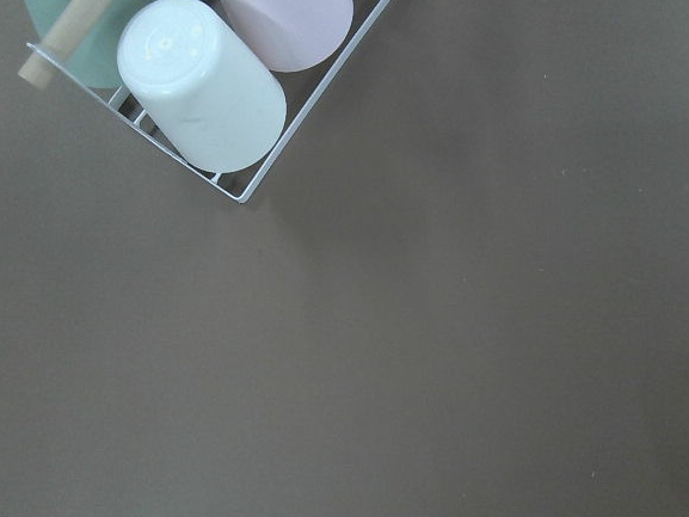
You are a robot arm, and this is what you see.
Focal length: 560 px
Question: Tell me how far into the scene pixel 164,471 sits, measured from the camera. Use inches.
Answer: Its depth is about 16.2 inches.

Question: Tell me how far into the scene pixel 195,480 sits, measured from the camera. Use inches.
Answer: Its depth is about 16.1 inches.

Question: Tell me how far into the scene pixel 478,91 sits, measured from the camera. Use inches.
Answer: Its depth is about 16.5 inches.

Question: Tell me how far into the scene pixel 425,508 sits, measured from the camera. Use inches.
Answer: Its depth is about 15.6 inches.

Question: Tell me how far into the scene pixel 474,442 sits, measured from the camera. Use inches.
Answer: Its depth is about 15.6 inches.

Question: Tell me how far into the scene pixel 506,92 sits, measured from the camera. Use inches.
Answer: Its depth is about 16.4 inches.

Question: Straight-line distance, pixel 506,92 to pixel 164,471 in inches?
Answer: Close to 15.0 inches.

